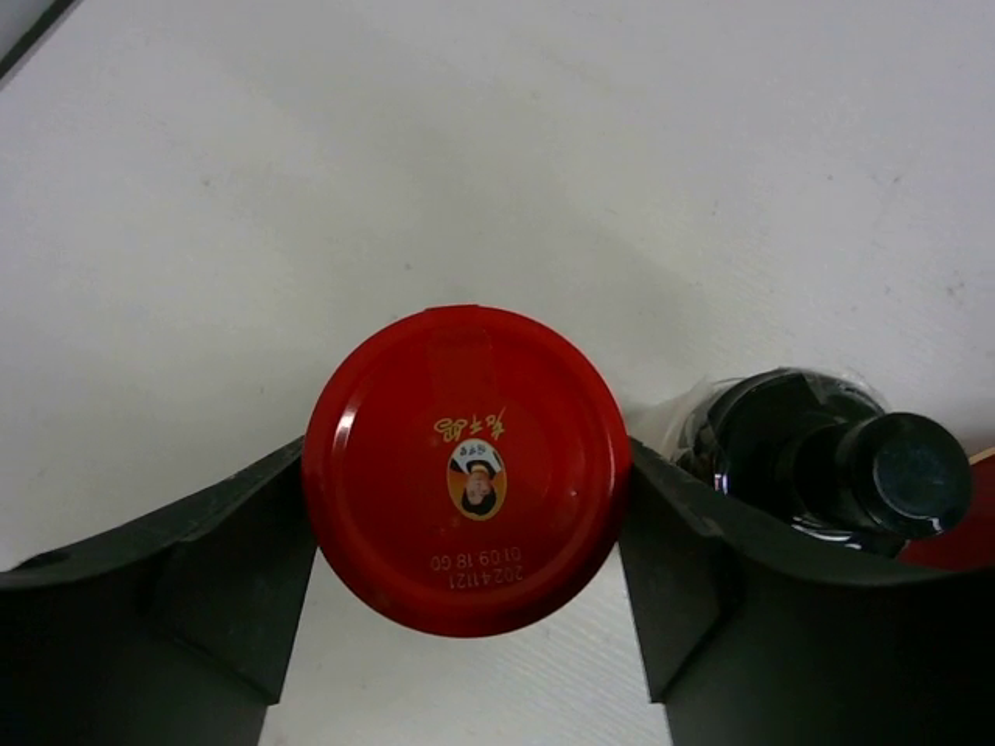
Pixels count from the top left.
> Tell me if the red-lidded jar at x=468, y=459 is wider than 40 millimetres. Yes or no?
yes
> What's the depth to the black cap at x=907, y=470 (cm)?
11.5 centimetres
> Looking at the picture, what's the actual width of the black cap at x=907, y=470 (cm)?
2.2 centimetres
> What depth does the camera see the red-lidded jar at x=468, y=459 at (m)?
0.120 metres
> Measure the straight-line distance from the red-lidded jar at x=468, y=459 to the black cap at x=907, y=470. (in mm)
84 millimetres
